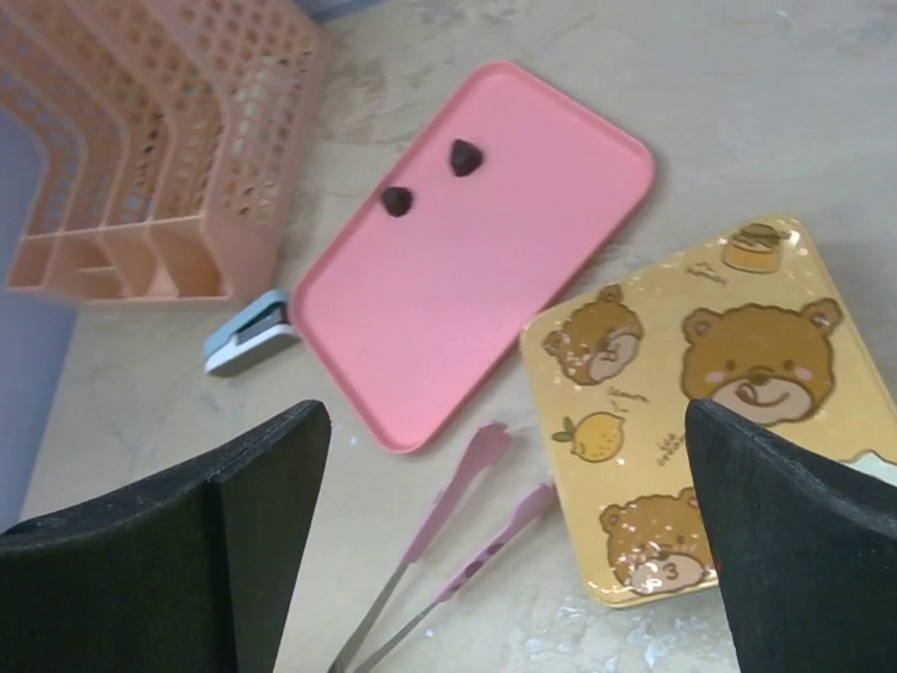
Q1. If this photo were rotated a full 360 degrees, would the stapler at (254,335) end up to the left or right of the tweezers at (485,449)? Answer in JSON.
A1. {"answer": "left"}

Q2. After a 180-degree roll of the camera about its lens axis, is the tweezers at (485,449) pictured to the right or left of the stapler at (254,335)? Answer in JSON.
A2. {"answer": "left"}

